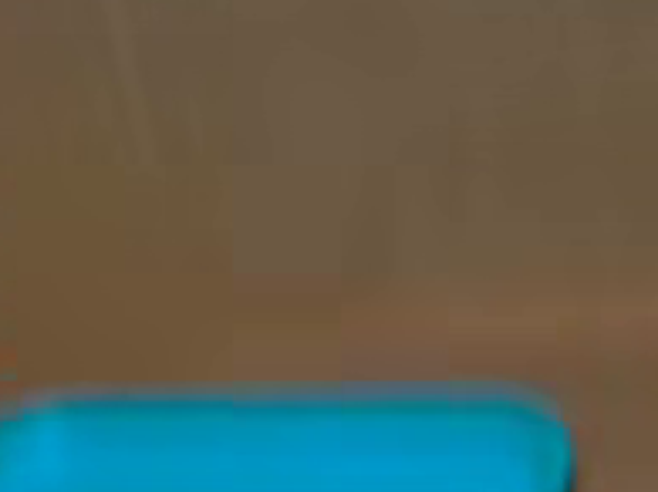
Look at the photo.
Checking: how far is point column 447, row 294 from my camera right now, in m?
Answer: 0.650
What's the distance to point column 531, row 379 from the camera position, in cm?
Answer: 53.6
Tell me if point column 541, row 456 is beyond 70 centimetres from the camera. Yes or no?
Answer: no
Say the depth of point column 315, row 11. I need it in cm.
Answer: 61.6
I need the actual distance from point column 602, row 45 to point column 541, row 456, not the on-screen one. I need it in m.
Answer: 0.237
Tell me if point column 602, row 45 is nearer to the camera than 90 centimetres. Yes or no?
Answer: yes
